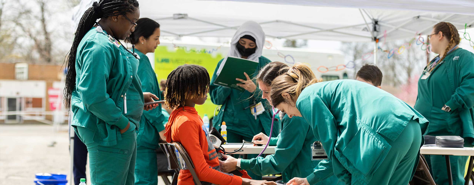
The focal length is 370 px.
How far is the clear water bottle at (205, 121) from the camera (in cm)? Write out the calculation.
Endpoints: (204, 114), (208, 129)
Physical size ≈ 19.9 cm
Size in pixels = √((208 - 204)² + (129 - 114)²) = 16 px
Distance = focal length × physical size / size in pixels = 370 × 19.9 / 16 = 460.2 cm
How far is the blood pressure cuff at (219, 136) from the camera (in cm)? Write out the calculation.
Endpoints: (211, 129), (225, 142)
Physical size ≈ 13.6 cm
Size in pixels = √((225 - 211)² + (142 - 129)²) = 19 px
Distance = focal length × physical size / size in pixels = 370 × 13.6 / 19 = 264.8 cm
